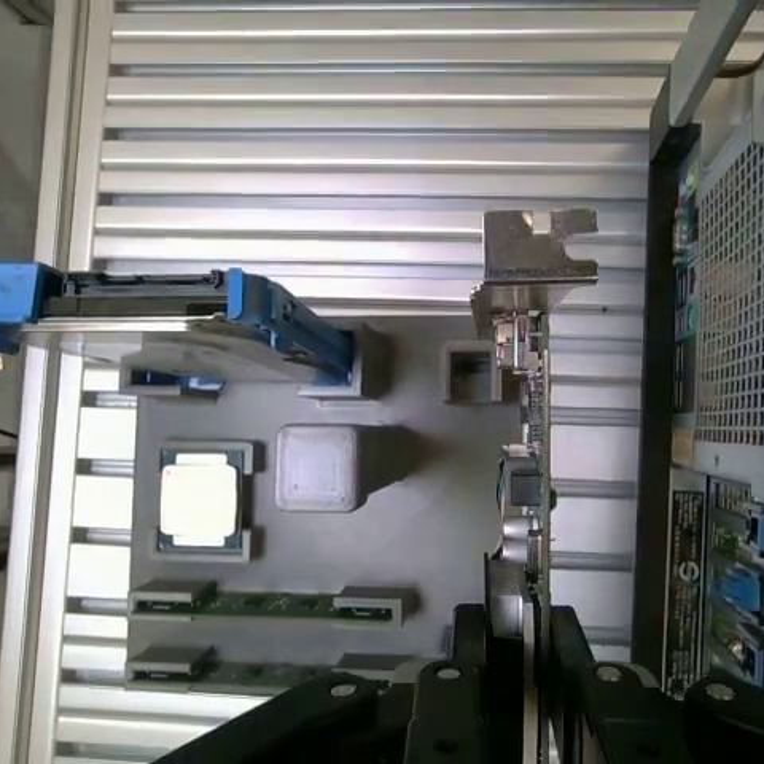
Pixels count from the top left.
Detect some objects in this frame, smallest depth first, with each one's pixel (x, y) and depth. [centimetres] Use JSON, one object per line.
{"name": "green RAM module", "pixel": [215, 675], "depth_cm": 32.8}
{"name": "green RAM module", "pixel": [280, 605], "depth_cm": 32.8}
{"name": "grey parts tray", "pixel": [387, 576], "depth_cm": 33.7}

